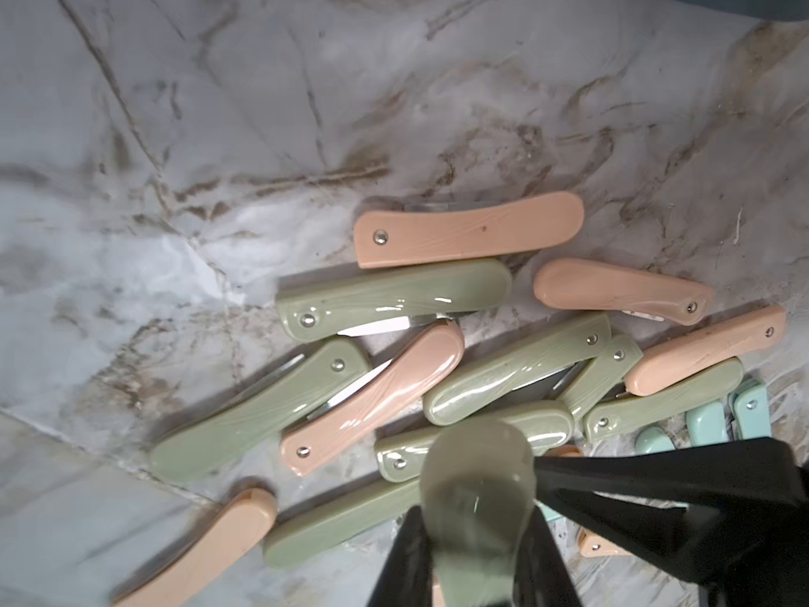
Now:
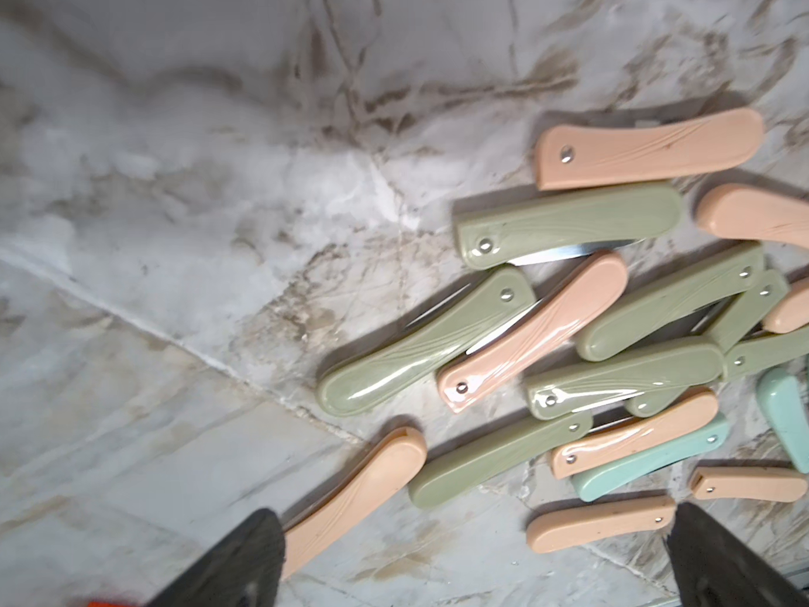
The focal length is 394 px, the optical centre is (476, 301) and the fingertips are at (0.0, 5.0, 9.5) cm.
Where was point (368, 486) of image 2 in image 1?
[213, 548]
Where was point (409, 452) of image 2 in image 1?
[252, 515]
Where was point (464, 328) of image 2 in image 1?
[298, 395]
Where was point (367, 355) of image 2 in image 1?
[199, 422]
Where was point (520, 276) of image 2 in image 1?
[352, 347]
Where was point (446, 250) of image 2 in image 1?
[276, 323]
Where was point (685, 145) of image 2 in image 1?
[502, 226]
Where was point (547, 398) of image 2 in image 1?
[396, 461]
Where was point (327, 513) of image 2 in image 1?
[174, 574]
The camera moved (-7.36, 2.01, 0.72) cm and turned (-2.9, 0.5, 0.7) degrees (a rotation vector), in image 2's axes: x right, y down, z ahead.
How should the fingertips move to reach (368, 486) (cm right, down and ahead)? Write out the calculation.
Match in image 1: (213, 548)
Lens distortion: small
With the camera's turn undone = (213, 548) rotated by (2.9, -0.5, -0.7) degrees = (219, 525)
Parallax in x = 219 - 368 = -149 px
Pixels from centre = 219 - 476 = -257 px
Depth = (focal length · move right - pixels from centre · move ahead) / parallax = (394 · (-7.36) - (-257) · 0.72) / (-149) = (-2899.84 - (-185.04)) / (-149) = -2714.8 / (-149) = 18.2 cm
Right of the camera ≈ -5.0 cm
Down from the camera ≈ 8.0 cm
From the fingertips = (right, down, depth) - fingertips = (-5.0, 8.0, 18.2) - (0.0, 5.0, 9.5) = (-5.0, 3.0, 8.7) cm
Would closing now pinch that exact spot? no
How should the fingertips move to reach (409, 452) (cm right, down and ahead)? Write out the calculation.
Match in image 1: (252, 515)
Lens distortion: small
With the camera's turn undone = (252, 515) rotated by (2.9, -0.5, -0.7) degrees = (256, 493)
Parallax in x = 256 - 409 = -153 px
Pixels from centre = 256 - 476 = -220 px
Depth = (focal length · move right - pixels from centre · move ahead) / parallax = (394 · (-7.36) - (-220) · 0.72) / (-153) = (-2899.84 - (-158.4)) / (-153) = -2741.44 / (-153) = 17.9 cm
Right of the camera ≈ -3.0 cm
Down from the camera ≈ 6.4 cm
From the fingertips = (right, down, depth) - fingertips = (-3.0, 6.4, 17.9) - (0.0, 5.0, 9.5) = (-3.0, 1.4, 8.4) cm
Would closing now pinch that exact spot? no
